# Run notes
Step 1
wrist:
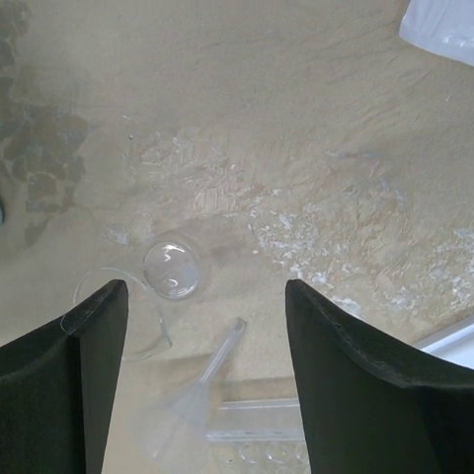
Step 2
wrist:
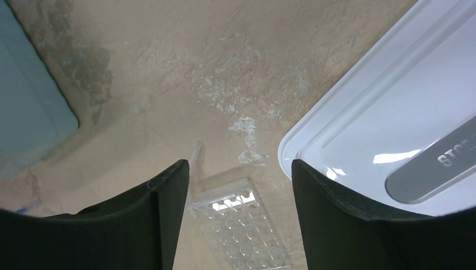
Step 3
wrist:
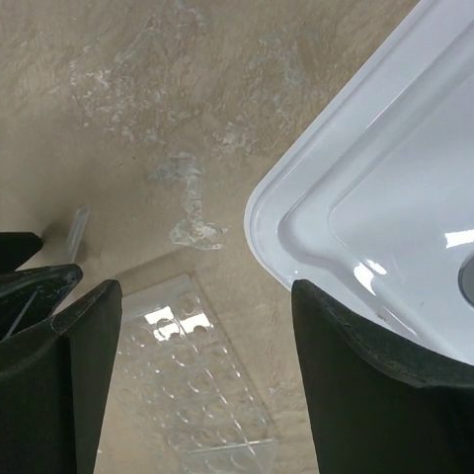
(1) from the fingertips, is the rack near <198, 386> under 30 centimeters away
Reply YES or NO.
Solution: YES.
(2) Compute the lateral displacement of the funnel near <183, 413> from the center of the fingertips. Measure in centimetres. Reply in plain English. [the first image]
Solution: It's 2.0 centimeters to the left.
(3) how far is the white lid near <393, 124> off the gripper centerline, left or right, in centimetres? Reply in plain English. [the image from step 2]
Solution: Close to 13.0 centimeters to the right.
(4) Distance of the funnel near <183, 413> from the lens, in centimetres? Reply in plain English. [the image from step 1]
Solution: Approximately 33.3 centimeters.
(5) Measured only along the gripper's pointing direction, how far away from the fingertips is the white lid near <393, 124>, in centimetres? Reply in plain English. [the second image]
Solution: Approximately 5.7 centimeters.
